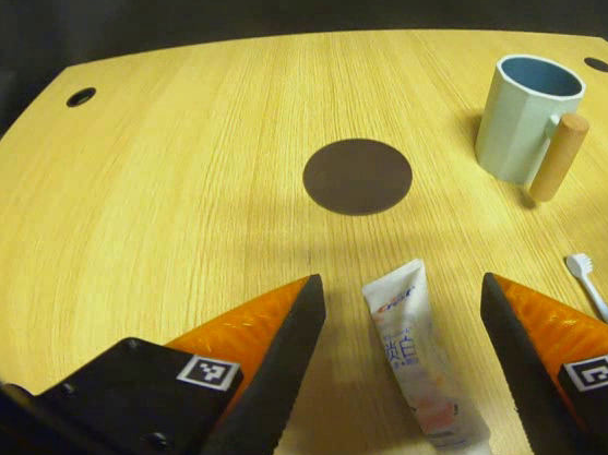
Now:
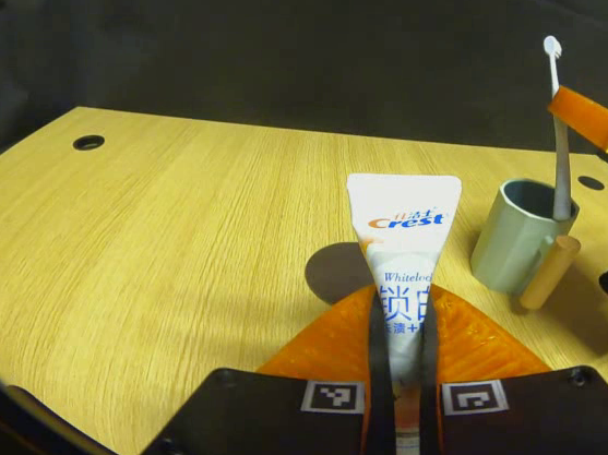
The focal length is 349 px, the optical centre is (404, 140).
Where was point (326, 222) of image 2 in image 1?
[322, 121]
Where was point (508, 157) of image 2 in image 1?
[507, 39]
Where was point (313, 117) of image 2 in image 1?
[292, 15]
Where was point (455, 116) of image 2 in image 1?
out of view
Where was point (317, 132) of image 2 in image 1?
[299, 31]
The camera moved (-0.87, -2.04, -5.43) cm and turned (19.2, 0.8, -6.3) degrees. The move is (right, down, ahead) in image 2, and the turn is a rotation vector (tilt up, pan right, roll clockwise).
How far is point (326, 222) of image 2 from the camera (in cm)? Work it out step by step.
Same point in image 1: (322, 121)
Lens distortion: too large to triangulate
Estimated depth ≈ 40.1 cm
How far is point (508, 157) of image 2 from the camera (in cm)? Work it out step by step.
Same point in image 1: (507, 39)
Lens distortion: too large to triangulate
Estimated depth ≈ 70.2 cm
